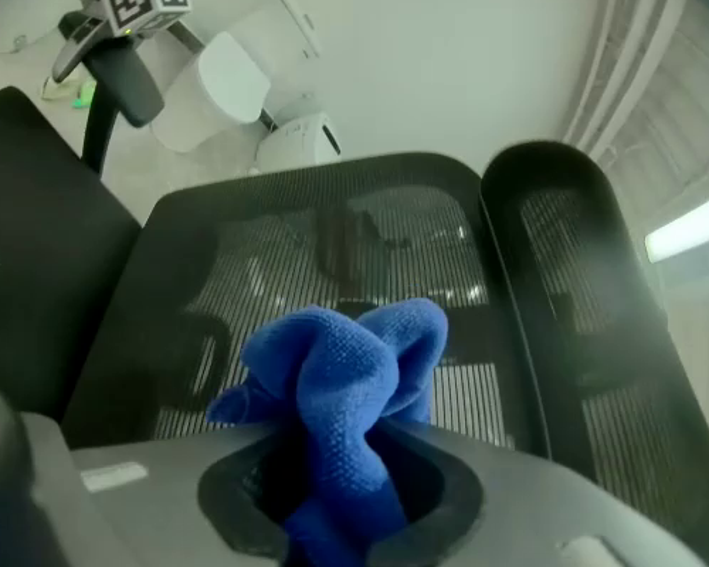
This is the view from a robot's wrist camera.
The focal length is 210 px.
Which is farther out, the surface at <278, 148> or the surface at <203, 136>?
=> The surface at <278, 148>.
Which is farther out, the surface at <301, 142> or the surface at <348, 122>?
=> The surface at <348, 122>.
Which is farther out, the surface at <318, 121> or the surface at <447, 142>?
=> The surface at <447, 142>.
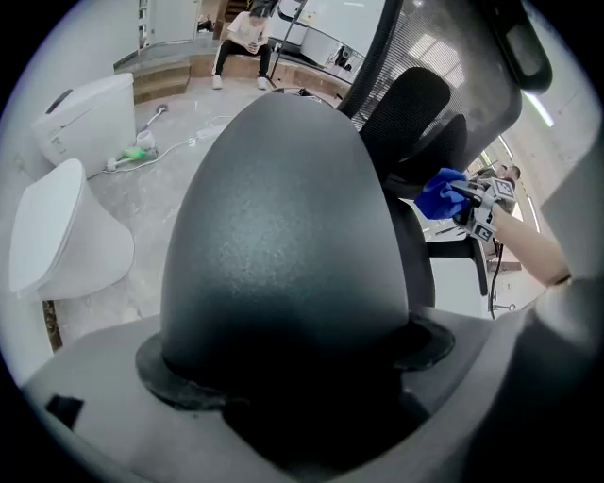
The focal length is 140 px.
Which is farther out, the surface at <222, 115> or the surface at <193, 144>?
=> The surface at <222, 115>.
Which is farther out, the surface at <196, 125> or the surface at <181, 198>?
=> The surface at <196, 125>.
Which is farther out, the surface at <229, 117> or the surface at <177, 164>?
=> The surface at <229, 117>.
